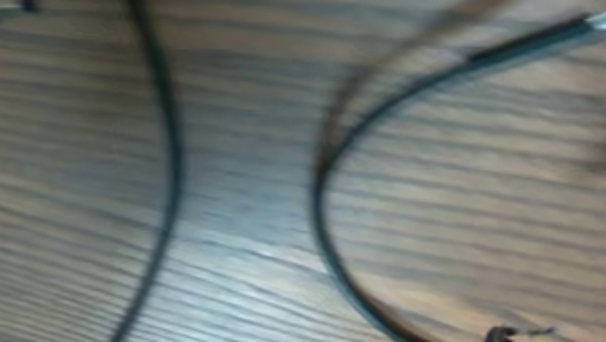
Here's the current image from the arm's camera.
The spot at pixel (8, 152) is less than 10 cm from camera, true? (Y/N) N
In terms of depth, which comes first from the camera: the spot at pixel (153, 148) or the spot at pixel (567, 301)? the spot at pixel (153, 148)
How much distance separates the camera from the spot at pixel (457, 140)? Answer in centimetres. 19.7 cm
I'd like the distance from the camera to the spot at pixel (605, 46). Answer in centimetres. 18.5 cm
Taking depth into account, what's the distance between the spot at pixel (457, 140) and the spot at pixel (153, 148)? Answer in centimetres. 9.6 cm
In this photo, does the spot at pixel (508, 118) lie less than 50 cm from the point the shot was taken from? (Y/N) Y
